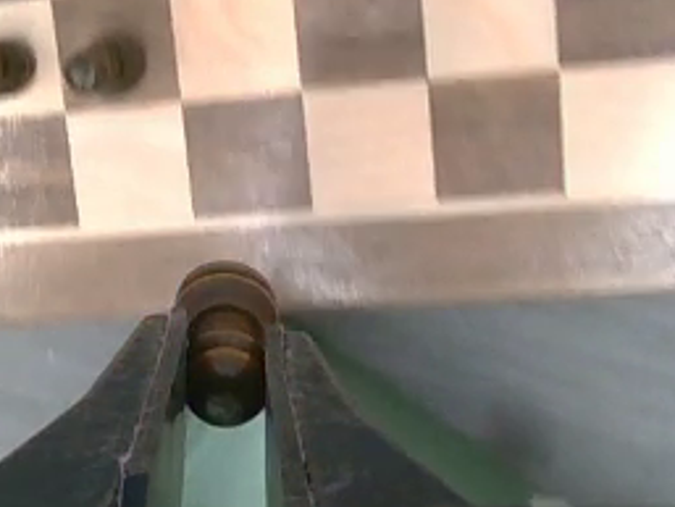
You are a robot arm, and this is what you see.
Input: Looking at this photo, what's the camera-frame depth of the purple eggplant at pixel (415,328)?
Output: I can't tell, because I don't see any purple eggplant.
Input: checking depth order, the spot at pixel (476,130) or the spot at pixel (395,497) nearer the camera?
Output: the spot at pixel (395,497)
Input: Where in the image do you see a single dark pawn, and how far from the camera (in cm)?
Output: (232,308), 15.1 cm
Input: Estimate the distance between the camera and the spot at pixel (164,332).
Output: roughly 13.7 cm
